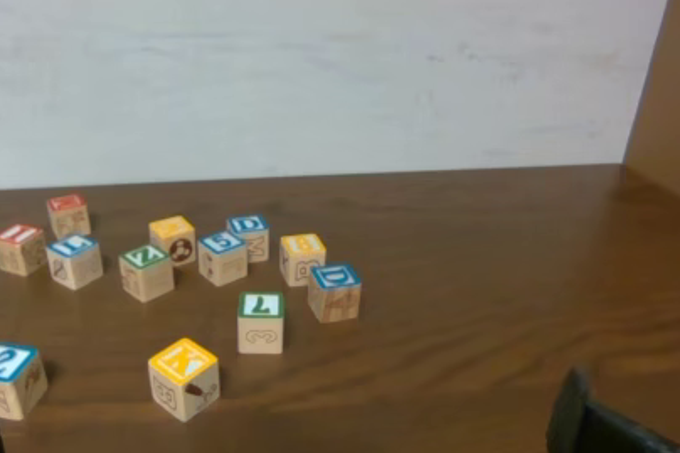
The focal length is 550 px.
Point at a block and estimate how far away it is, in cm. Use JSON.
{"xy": [184, 366], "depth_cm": 31.4}
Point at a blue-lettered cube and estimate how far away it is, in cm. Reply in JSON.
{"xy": [334, 297], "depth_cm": 38.9}
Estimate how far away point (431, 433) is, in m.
0.312
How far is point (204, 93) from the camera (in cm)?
57.0
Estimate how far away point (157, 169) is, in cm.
60.6
